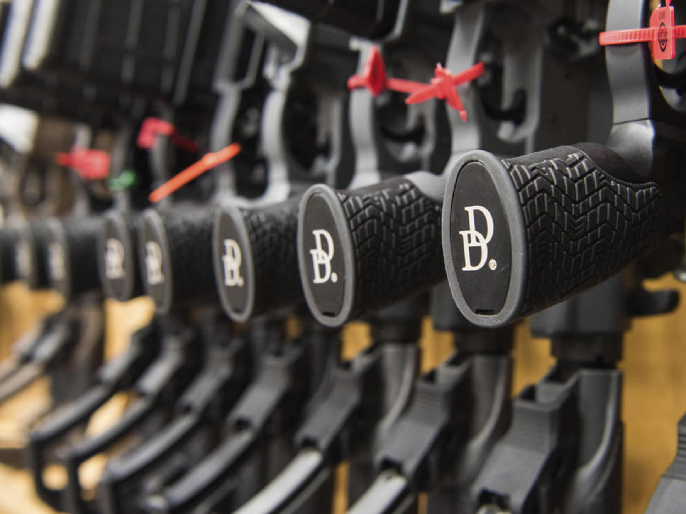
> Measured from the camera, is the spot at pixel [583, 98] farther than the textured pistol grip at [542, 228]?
yes
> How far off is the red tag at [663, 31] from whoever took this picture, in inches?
15.0 in
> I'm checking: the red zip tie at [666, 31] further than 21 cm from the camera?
yes
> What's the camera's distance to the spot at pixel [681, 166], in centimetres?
39.8 cm
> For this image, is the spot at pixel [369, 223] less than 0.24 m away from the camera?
no
